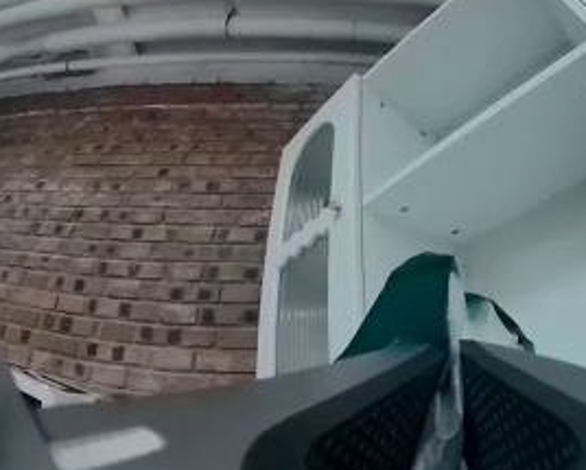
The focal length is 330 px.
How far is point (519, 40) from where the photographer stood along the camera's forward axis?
45.0cm

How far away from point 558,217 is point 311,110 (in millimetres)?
1069

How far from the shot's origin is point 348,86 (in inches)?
24.96

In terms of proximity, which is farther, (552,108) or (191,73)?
(191,73)

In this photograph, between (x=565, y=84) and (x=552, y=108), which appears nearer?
(x=565, y=84)

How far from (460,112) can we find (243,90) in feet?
3.328

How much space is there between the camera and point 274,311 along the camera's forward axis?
2.009 feet

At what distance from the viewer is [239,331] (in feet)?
2.992

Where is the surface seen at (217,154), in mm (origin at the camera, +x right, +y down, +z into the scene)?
(-273, -275, 1231)

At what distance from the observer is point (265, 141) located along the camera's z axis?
1.233 metres

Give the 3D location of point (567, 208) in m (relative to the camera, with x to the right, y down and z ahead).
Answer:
(0.402, -0.028, 0.378)

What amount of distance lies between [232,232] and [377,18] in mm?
895

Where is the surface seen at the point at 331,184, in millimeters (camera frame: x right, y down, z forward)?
(60, -82, 554)

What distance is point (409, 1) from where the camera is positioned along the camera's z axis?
0.923 meters

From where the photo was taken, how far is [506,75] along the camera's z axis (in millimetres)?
527

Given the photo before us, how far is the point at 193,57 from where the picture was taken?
4.344 ft

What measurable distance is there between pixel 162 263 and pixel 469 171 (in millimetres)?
910

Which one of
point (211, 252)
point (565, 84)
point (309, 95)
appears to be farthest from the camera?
point (309, 95)

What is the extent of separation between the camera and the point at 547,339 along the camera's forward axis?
1.228ft

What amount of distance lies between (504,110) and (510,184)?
0.151 m

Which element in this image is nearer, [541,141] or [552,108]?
[552,108]

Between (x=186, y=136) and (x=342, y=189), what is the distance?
962mm

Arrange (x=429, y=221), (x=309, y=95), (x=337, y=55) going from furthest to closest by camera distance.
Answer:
(x=309, y=95)
(x=337, y=55)
(x=429, y=221)
